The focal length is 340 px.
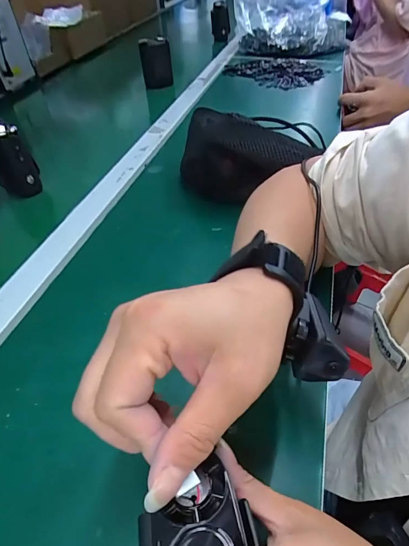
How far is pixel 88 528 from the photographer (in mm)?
196

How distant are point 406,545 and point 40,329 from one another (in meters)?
0.34

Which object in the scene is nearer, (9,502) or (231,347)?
(231,347)

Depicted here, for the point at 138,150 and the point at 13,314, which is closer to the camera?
the point at 13,314

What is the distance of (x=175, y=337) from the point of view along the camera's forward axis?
0.450 ft

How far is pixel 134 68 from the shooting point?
48.43 inches

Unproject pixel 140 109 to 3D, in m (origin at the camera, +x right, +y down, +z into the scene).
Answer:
(-0.203, -0.508, 1.296)

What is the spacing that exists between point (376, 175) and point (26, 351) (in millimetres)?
329

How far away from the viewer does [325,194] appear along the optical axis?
312mm

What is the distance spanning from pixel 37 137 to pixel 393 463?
41.27 inches

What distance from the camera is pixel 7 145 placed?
1.645ft

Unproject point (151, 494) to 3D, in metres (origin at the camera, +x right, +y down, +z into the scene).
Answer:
(-0.021, 0.089, 0.123)

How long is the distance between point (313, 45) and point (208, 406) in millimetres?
1167

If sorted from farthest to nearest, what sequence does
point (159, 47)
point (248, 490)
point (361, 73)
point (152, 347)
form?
point (361, 73)
point (159, 47)
point (248, 490)
point (152, 347)

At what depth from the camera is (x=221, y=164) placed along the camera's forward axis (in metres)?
0.47

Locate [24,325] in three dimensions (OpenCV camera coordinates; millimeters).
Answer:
(-176, 57, 345)

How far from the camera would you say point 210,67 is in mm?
1012

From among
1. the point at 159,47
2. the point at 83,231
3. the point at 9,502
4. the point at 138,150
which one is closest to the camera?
the point at 9,502

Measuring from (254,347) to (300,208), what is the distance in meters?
0.21

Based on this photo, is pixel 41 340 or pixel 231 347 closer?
pixel 231 347

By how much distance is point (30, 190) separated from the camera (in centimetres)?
54.5

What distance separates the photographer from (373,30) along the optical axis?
151.6cm

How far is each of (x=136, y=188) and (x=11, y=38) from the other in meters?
0.59
